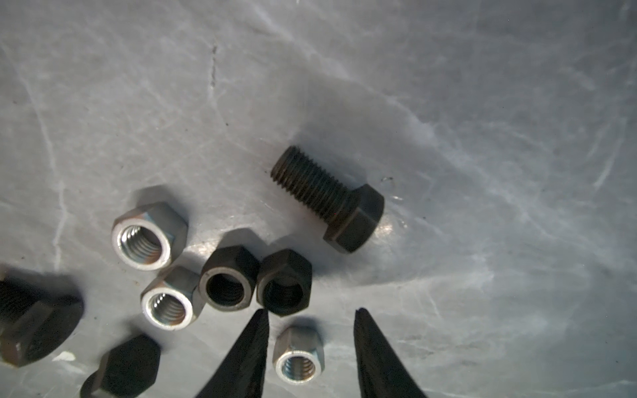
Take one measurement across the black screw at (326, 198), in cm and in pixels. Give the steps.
Physical span ≈ 4.0 cm
Edges: (276, 162), (373, 232)
Span in pixels = √((373 - 276)² + (232 - 162)²) = 120 px
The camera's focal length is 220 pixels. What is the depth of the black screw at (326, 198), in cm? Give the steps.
Depth = focal length · physical span / span in pixels = 220 · 4.0 / 120 = 7.3 cm
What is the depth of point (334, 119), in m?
0.087
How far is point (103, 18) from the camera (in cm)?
7.7
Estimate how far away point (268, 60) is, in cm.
8.1
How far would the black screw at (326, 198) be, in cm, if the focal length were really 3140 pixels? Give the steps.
Depth = focal length · physical span / span in pixels = 3140 · 4.0 / 120 = 104.7 cm
